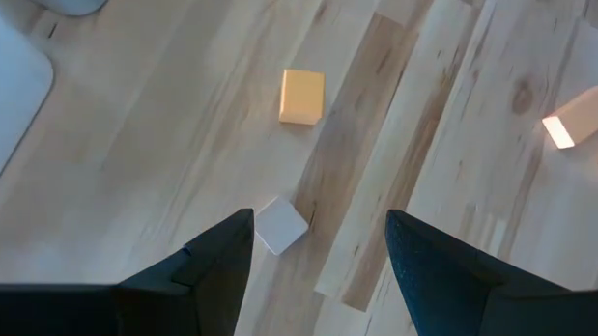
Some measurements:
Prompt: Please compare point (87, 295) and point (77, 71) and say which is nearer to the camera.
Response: Point (87, 295)

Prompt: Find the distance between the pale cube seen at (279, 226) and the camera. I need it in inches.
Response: 8.0 in

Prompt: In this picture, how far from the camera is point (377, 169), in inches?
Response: 9.7 in

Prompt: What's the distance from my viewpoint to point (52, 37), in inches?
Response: 8.8 in

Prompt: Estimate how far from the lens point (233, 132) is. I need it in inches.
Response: 9.2 in

